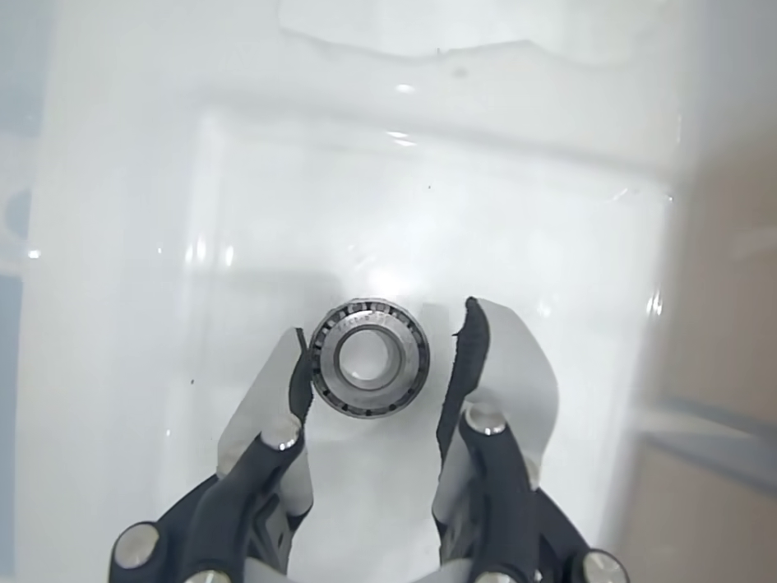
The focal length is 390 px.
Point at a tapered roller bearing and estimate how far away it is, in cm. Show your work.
Location: (368, 362)
Opposite edges: (367, 299), (373, 417)
Span in pixels = √((373 − 367)² + (417 − 299)²) = 118 px
True span ≈ 3.9 cm
Depth = focal length × true span ÷ span in pixels = 390 × 3.9 ÷ 118 = 12.9 cm
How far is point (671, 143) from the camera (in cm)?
13.3
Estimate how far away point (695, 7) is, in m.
0.130
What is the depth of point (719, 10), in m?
0.125
